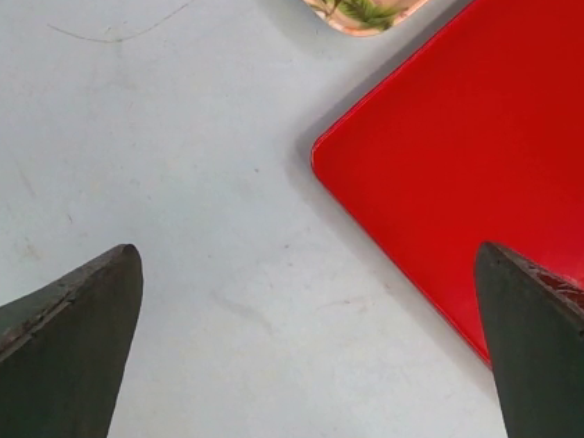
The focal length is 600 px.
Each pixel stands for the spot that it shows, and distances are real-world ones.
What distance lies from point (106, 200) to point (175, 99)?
0.06m

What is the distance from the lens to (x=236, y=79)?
0.911 feet

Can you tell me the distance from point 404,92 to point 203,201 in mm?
105

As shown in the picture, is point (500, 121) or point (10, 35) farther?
point (10, 35)

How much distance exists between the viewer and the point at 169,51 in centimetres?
28.1

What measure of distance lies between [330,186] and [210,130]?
0.06m

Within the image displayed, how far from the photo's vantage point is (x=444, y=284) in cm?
26.5

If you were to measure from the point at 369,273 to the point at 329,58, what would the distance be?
0.10 m

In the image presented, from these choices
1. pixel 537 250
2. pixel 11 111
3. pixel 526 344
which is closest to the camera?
pixel 526 344

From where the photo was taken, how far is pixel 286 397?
26.9 cm

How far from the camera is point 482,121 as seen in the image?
26.7 centimetres

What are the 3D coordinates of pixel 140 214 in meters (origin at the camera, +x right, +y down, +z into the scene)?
(-0.069, -0.003, 0.278)

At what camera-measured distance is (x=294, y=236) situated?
27.2 centimetres

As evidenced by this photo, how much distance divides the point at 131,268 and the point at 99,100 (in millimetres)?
165

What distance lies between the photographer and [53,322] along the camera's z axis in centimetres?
10.0

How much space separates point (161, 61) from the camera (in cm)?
28.1

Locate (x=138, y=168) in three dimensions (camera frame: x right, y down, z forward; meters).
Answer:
(-0.071, -0.024, 0.279)

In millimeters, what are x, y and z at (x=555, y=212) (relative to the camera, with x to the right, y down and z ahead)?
(118, -3, 263)

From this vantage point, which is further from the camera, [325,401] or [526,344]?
[325,401]

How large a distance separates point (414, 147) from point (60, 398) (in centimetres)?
20.0

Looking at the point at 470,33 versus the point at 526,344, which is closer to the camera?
the point at 526,344

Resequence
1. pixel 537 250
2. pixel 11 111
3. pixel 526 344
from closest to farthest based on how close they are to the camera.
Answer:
pixel 526 344 → pixel 537 250 → pixel 11 111

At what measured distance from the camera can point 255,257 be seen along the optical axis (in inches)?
10.75
